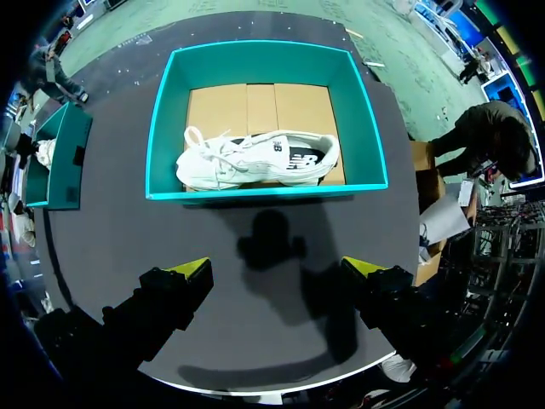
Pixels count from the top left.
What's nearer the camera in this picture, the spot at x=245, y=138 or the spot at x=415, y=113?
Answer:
the spot at x=245, y=138
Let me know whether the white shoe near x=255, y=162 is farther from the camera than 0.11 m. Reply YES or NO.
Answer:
YES
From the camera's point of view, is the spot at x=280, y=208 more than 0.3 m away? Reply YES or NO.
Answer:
YES
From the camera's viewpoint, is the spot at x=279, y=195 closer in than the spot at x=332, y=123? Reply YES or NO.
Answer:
YES
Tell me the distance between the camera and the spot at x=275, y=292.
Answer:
0.349 m
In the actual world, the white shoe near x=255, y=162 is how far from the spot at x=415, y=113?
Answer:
2.089 m
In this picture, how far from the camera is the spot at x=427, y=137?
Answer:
1.372 m
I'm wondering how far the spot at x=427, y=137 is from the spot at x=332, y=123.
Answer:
1.849 m
